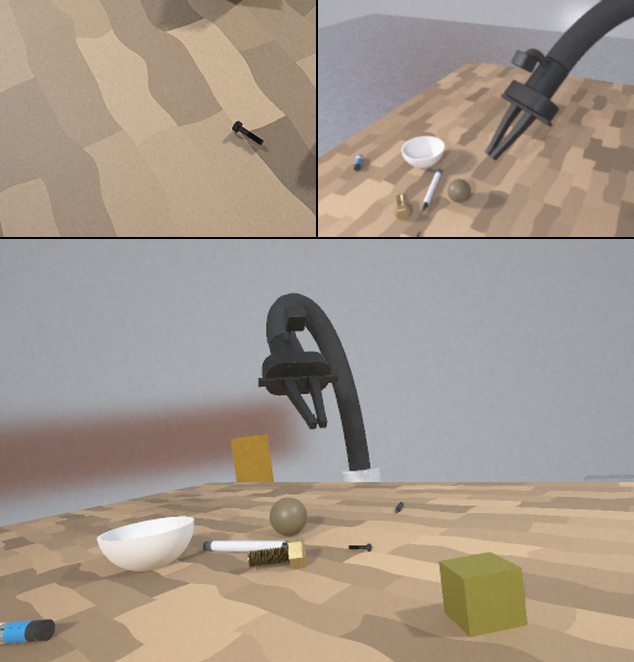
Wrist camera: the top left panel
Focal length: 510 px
Measured from the camera, the closer of the point at [26, 63] and the bolt near [247, 133] is the bolt near [247, 133].
The bolt near [247, 133] lies at a distance from the point at [103, 206] of about 105 millimeters.
From the viewpoint of this photo, the point at [59, 118] is 361 millimeters away.
Relative to the camera, the point at [103, 206] sits at a depth of 315 millimeters.
From the lens, the point at [100, 168] is about 333 millimeters away.
